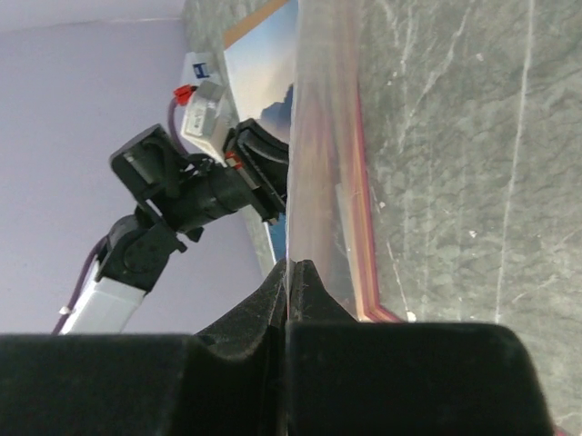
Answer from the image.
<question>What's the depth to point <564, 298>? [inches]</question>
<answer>9.8 inches.</answer>
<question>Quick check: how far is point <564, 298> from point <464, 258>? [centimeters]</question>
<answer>8.2 centimeters.</answer>
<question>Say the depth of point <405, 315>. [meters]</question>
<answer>0.426 meters.</answer>
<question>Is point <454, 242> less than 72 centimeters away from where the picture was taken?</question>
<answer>Yes.</answer>
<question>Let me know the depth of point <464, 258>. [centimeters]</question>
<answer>32.1 centimeters.</answer>
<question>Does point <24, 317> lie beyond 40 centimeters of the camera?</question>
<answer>Yes.</answer>
